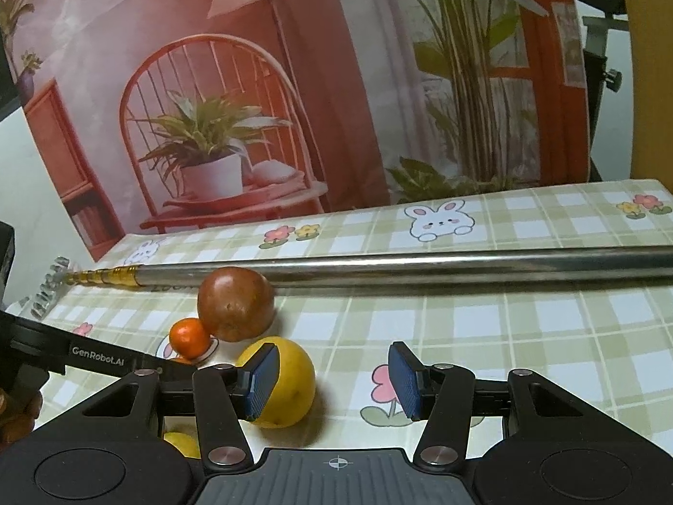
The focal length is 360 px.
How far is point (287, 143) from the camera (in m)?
0.617
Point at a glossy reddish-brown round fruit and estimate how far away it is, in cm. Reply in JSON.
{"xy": [236, 299], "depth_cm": 27.6}
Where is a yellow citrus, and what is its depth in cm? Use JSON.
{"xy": [290, 401], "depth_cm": 19.9}
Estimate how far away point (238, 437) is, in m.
0.062
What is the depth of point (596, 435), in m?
0.052
